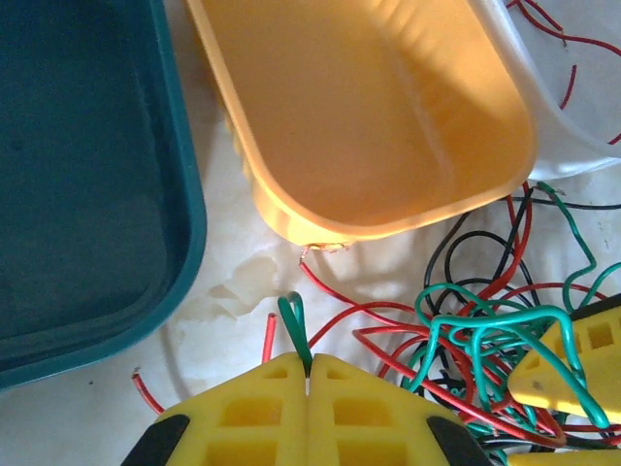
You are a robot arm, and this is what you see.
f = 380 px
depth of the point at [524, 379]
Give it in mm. The point at [524, 379] sits about 152 mm away.
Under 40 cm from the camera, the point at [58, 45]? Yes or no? yes
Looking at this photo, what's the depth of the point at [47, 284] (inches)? It's 7.2 in away.
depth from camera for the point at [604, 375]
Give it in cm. I'd say 13.2 cm.
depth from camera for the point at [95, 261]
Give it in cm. Approximately 19.0 cm.
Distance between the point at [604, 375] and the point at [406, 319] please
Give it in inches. 4.1 in
